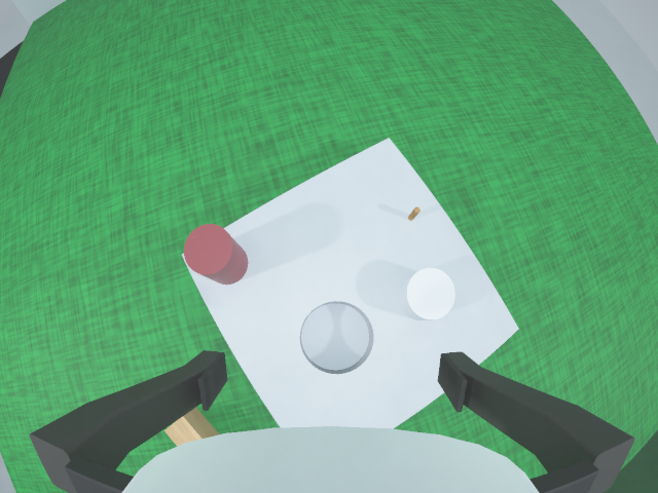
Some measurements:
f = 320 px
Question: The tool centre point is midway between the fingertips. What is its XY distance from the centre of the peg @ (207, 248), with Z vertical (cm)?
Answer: 9.9 centimeters

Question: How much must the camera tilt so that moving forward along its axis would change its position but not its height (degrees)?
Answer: 76 degrees

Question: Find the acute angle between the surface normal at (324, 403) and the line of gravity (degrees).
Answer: 0 degrees

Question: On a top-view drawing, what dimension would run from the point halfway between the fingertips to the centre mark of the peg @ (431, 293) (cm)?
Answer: 8.1 centimeters

